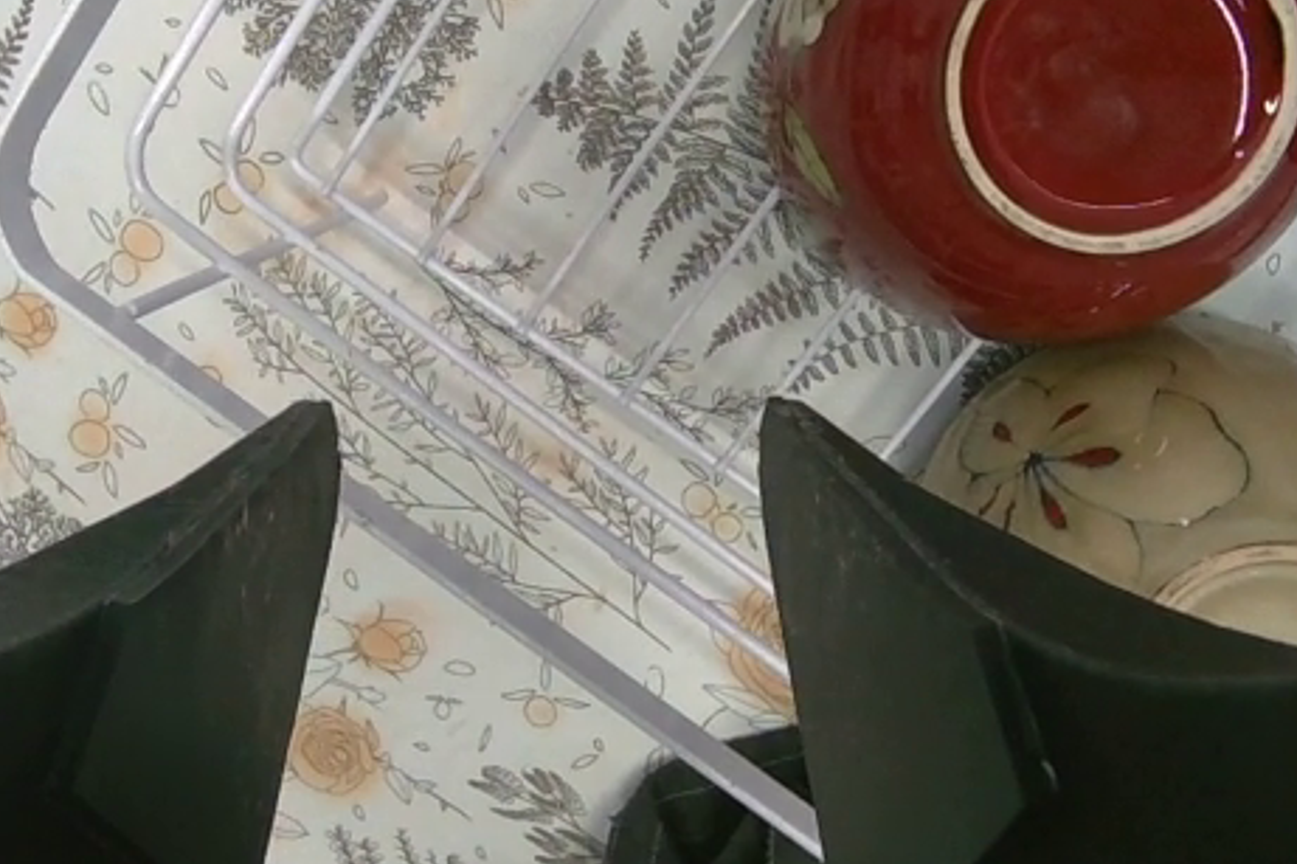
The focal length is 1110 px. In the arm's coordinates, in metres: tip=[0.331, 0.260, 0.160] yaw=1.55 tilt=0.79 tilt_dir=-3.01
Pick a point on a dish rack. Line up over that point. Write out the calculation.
Dish rack: at (634, 412)
Going straight down, the gripper lands at: (638, 304)
Offset right in the picture: about 0.000 m
Offset up in the picture: about -0.028 m
Picture right, in the arm's axes = (cos(yaw), sin(yaw)) = (cos(1.55), sin(1.55)) = (0.021, 1.000)
Picture up, in the arm's axes = (-sin(yaw), cos(yaw)) = (-1.000, 0.021)
Move = offset right * picture right + offset up * picture up = 0.000 * (0.021, 1.000) + (-0.028) * (-1.000, 0.021) = (0.028, -0.001) m
New position = tip + move = (0.331, 0.260) + (0.028, -0.001) = (0.359, 0.259) m
Distance to move = sqrt(0.028^2 + (-0.001)^2) = 0.028 m
Lined up to begin with (within 0.02 m)? 0.028 >= 0.02, so no
